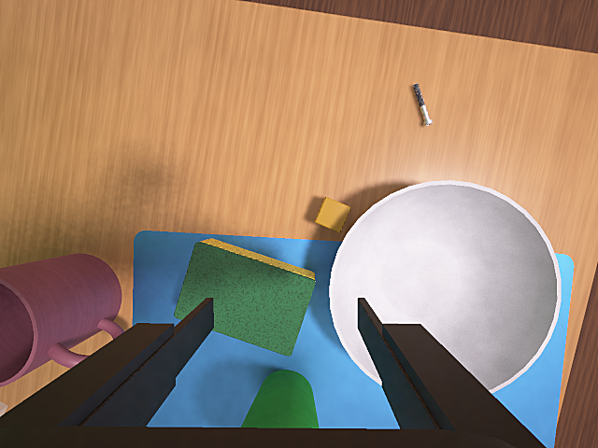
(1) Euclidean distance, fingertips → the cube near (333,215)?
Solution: around 11.3 centimeters
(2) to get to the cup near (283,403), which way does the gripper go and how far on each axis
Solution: 0.6 centimeters left, then 9.7 centimeters down, then 6.5 centimeters forward
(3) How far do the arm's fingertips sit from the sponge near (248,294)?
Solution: around 9.7 centimeters
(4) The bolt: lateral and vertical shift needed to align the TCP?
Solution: 11.5 centimeters right, then 14.6 centimeters up
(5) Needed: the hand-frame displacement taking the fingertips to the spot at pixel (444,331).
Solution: 13.8 centimeters right, then 5.8 centimeters down, then 10.8 centimeters forward
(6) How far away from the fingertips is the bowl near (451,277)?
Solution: around 18.4 centimeters
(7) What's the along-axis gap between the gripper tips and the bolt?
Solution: around 11.0 centimeters
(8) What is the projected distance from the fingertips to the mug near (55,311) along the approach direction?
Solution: around 5.6 centimeters
